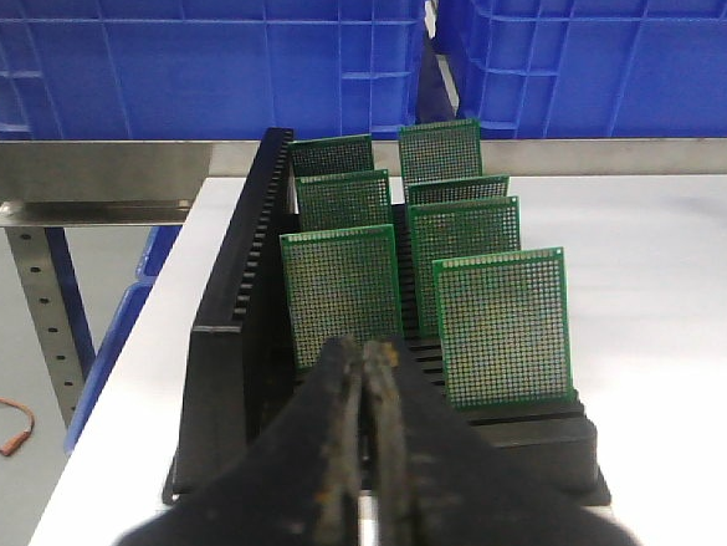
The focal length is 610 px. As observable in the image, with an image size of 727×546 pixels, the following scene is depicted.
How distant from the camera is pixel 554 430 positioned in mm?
305

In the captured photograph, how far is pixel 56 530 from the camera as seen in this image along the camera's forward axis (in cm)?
28.3

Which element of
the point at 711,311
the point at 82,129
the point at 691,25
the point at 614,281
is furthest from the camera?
the point at 82,129

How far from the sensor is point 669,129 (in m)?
0.586

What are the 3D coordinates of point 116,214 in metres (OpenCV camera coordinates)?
(-0.255, -0.060, 0.633)

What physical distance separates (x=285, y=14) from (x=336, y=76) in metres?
0.070

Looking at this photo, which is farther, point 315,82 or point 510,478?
point 315,82

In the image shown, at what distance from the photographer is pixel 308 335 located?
341mm

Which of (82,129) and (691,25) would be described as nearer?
(691,25)

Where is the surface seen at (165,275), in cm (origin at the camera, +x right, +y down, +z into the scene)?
(-14.6, 0.2, 45.4)

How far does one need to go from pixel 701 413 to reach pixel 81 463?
33.3 cm

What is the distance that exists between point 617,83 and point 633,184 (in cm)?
10.0

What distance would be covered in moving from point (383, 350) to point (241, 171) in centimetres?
51.4

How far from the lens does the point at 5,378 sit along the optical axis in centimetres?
134.1

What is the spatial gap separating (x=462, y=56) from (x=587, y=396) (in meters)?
0.381

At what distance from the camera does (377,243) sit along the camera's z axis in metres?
0.325

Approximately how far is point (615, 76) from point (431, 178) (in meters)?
0.231

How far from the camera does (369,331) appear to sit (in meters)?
0.338

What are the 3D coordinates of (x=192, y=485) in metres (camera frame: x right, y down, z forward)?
(-0.080, 0.099, 0.294)

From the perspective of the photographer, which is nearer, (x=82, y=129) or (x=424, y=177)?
(x=424, y=177)

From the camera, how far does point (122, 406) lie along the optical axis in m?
0.348

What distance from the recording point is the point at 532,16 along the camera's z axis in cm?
52.1

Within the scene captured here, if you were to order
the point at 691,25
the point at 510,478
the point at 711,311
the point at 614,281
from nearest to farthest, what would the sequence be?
the point at 510,478
the point at 711,311
the point at 614,281
the point at 691,25
